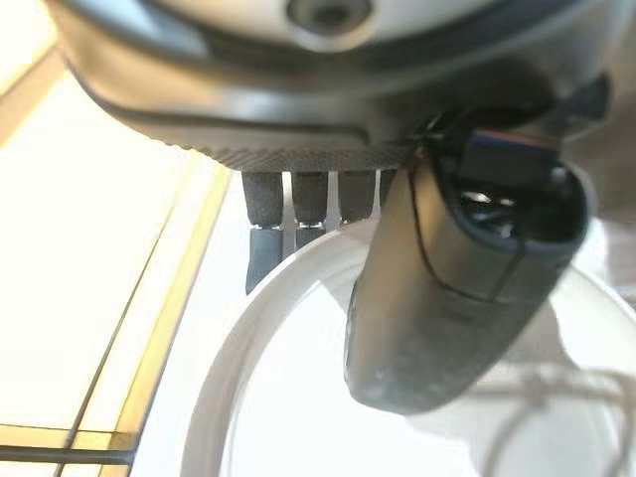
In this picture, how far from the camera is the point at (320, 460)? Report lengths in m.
About 0.096 m
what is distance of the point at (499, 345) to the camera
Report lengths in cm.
About 6.4 cm
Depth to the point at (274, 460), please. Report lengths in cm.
About 9.4 cm
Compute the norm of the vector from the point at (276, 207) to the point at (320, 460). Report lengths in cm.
About 8.7 cm
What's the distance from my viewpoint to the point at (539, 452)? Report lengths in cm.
About 10.6 cm
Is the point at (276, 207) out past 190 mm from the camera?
Nope
